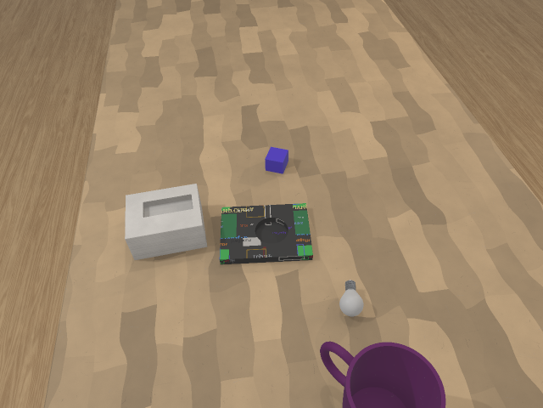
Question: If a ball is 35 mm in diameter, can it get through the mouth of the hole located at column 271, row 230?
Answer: Yes.

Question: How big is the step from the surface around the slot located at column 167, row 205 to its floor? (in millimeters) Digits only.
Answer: 10

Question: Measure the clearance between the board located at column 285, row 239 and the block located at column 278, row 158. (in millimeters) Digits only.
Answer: 78

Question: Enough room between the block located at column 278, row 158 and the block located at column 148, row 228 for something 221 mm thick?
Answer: No.

